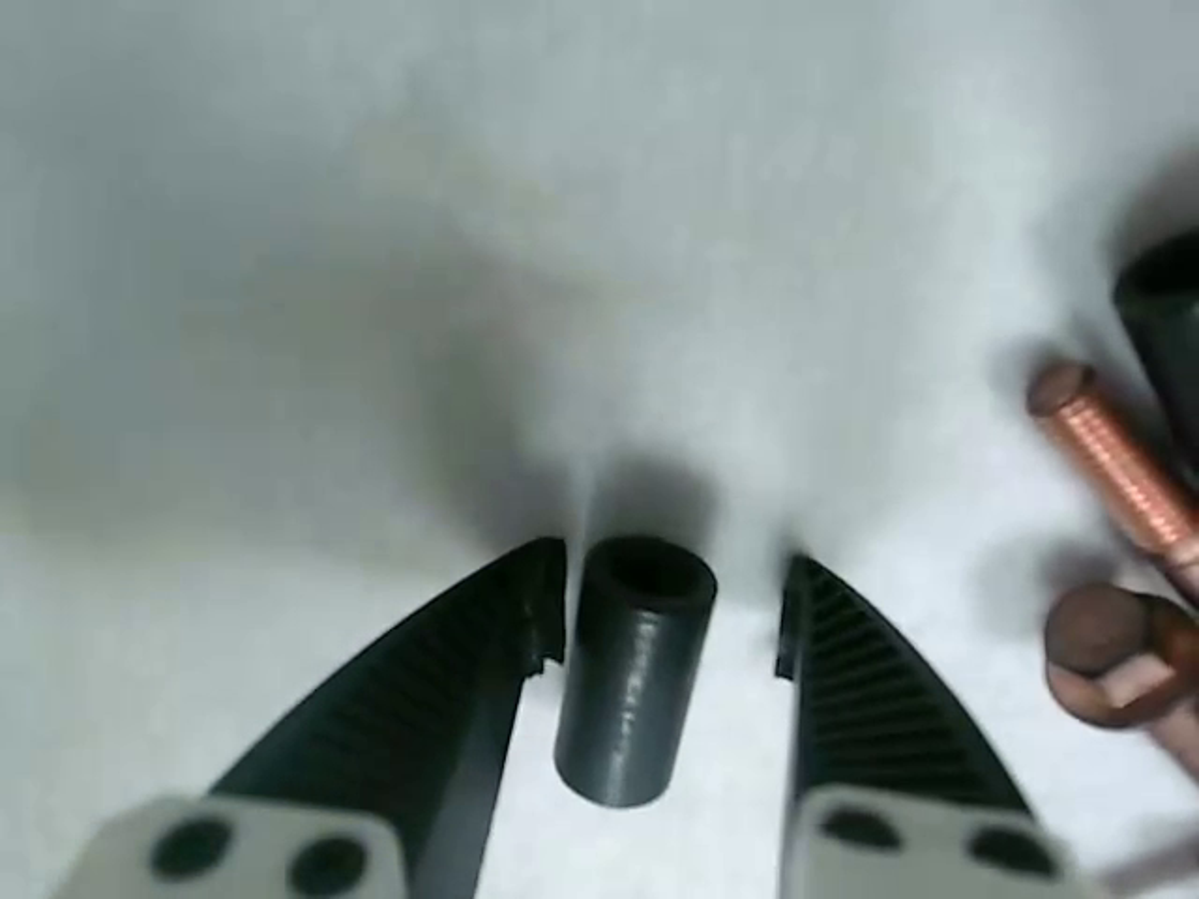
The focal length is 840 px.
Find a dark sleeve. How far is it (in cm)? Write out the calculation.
Pixel: (637, 673)
Edge pixels: (612, 808), (657, 538)
Size in the image = sqrt((657 - 612)^2 + (808 - 538)^2) = 274 px
Physical size ≈ 4.3 cm
Depth = focal length * physical size / size in the image = 840 * 4.3 / 274 = 13.2 cm
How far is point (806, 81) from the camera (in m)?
0.100
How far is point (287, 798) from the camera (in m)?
0.082
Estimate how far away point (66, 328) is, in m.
0.115
